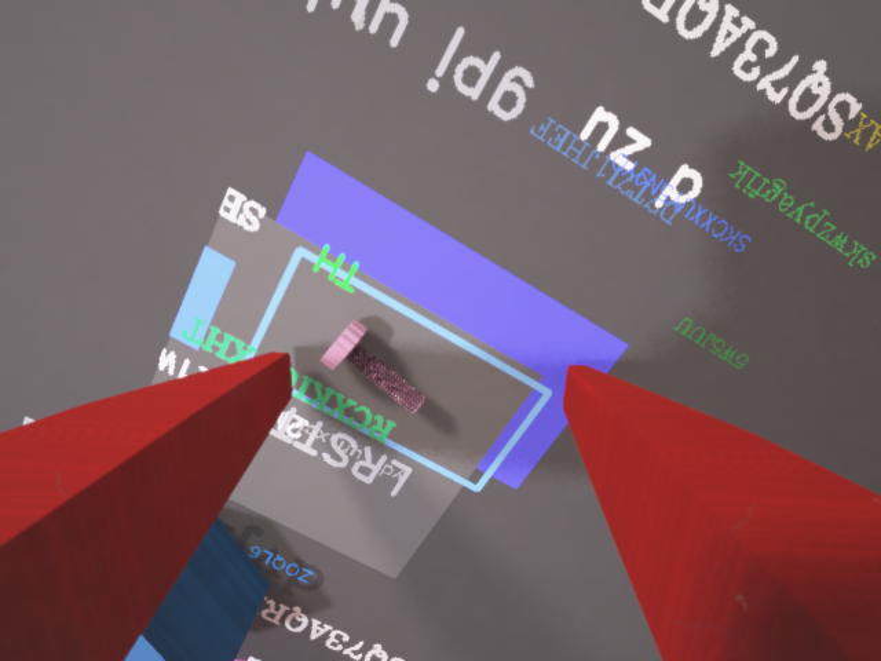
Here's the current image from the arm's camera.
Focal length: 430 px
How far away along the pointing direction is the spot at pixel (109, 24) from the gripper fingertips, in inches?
about 0.2 inches
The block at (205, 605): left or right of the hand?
left
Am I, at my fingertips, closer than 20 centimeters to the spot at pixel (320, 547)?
yes
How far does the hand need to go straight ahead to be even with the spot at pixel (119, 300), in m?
about 0.005 meters
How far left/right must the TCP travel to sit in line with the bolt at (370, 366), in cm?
left 1.5 centimeters
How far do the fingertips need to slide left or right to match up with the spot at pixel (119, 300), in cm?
left 8.6 centimeters
